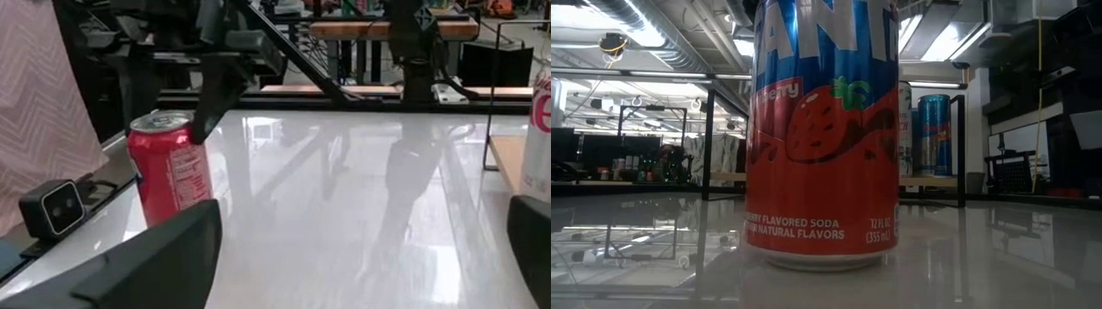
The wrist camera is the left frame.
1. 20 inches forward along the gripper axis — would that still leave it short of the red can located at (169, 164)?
No.
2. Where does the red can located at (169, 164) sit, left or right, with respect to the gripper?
left
